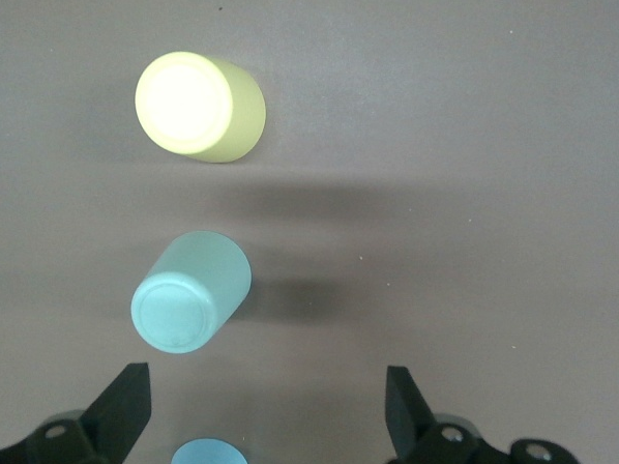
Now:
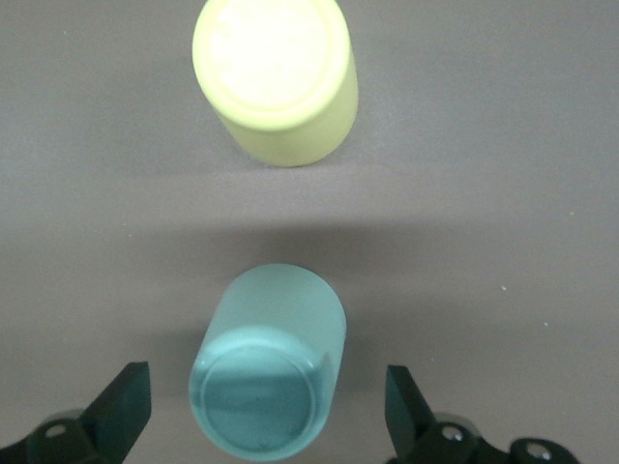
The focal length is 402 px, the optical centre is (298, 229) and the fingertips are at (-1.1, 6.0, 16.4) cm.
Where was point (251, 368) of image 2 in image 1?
[168, 297]
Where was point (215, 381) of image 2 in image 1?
[147, 303]
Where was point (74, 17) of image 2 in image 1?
[58, 39]
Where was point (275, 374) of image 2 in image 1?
[183, 302]
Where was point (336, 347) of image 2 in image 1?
[235, 291]
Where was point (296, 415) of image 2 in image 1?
[195, 327]
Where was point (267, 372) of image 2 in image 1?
[178, 301]
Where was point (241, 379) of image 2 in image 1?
[163, 304]
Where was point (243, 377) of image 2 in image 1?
[164, 303]
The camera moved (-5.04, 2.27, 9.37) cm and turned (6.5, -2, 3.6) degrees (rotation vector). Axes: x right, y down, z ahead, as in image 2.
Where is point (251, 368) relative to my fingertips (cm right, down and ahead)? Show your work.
In image 1: (168, 297)
Lens distortion: small
Corrected for the turn = (168, 297) rotated by (-6.5, 2, -3.6) degrees = (186, 352)
Shift in x = 186 − 251 = -65 px
Pixels from centre = 186 − 298 = -112 px
Depth = (focal length × move right − pixels from centre × move ahead) ÷ shift = (402 × (-5.04) − (-112) × 9.37) ÷ (-65) = (-2026.08 − (-1049.44)) ÷ (-65) = -976.64 ÷ (-65) = 15.0 cm
Right of the camera = (x − centre x) × depth ÷ focal length = (251 − 298) × 15.0 ÷ 402 = -1.8 cm
Down from the camera = (y − centre y) × depth ÷ focal length = (368 − 229) × 15.0 ÷ 402 = 5.2 cm
From the fingertips = (right, down, depth) − fingertips = (-1.8, 5.2, 15.0) − (-1.1, 6.0, 16.4) = (-0.7, -0.8, -1.4) cm
Between the fingers? yes
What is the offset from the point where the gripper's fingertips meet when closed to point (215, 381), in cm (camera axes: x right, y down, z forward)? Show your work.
In image 1: (147, 303)
Lens distortion: small
Corrected for the turn = (147, 303) rotated by (-6.5, 2, -3.6) degrees = (165, 359)
Shift in x = 165 − 215 = -50 px
Pixels from centre = 165 − 298 = -133 px
Depth = (focal length × move right − pixels from centre × move ahead) ÷ shift = (402 × (-5.04) − (-133) × 9.37) ÷ (-50) = (-2026.08 − (-1246.21)) ÷ (-50) = -779.87 ÷ (-50) = 15.6 cm
Right of the camera = (x − centre x) × depth ÷ focal length = (215 − 298) × 15.6 ÷ 402 = -3.2 cm
Down from the camera = (y − centre y) × depth ÷ focal length = (381 − 229) × 15.6 ÷ 402 = 5.9 cm
From the fingertips = (right, down, depth) − fingertips = (-3.2, 5.9, 15.6) − (-1.1, 6.0, 16.4) = (-2.1, -0.1, -0.8) cm
Between the fingers? maybe
